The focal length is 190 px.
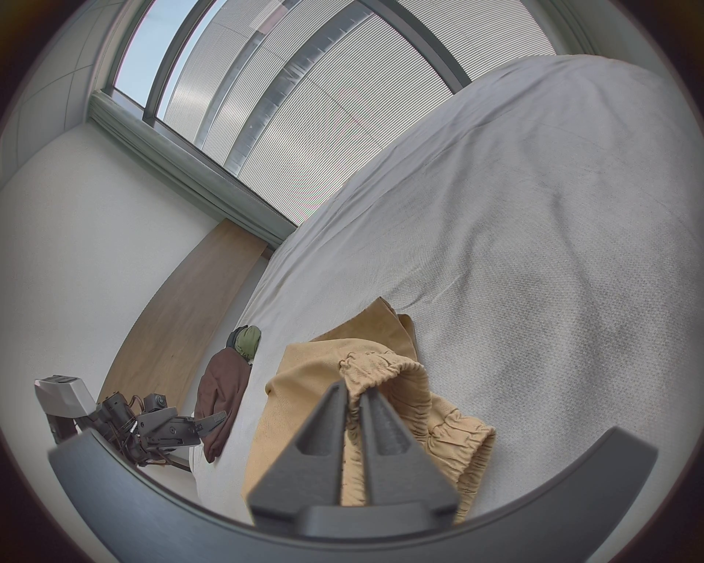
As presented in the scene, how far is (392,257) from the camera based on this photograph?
0.251 meters

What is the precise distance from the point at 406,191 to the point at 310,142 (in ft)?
3.205

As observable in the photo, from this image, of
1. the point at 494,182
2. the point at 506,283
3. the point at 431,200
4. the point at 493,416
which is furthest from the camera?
the point at 431,200

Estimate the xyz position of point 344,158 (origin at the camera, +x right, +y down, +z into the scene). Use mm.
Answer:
(-43, -748, 1030)

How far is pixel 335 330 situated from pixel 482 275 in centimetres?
15.0

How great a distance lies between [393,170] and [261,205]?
1.031m

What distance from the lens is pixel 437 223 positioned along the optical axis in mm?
220

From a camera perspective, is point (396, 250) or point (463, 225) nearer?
point (463, 225)

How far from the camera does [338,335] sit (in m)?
0.197

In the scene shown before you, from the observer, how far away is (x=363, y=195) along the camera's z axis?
0.536 metres

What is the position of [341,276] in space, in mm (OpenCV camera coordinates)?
(-16, -9, 334)

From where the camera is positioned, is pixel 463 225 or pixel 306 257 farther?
pixel 306 257

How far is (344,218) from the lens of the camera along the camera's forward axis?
531 mm

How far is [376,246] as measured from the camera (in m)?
0.302

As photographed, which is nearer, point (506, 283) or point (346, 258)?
point (506, 283)

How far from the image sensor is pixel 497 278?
12.8 cm

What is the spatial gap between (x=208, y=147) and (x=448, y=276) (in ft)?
5.490

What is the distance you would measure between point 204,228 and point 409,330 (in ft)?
5.023

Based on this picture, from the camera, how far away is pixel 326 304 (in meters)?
0.321

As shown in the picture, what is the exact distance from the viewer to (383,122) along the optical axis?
86.6 cm

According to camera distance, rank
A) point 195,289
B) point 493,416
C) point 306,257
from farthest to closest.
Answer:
point 195,289
point 306,257
point 493,416

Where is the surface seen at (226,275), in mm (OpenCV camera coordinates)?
(-781, -43, 1067)

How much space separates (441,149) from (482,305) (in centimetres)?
37.4
